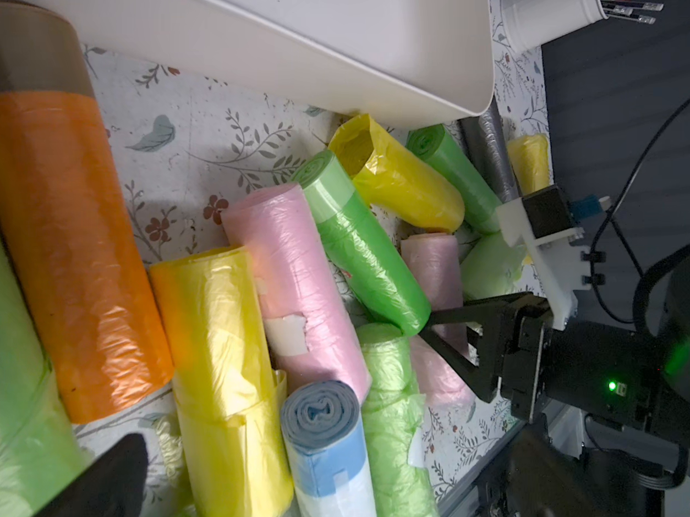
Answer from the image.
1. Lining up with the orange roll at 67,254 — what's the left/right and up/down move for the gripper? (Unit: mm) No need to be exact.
left: 97 millimeters / up: 22 millimeters
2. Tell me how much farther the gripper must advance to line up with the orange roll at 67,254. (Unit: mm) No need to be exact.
59 millimeters
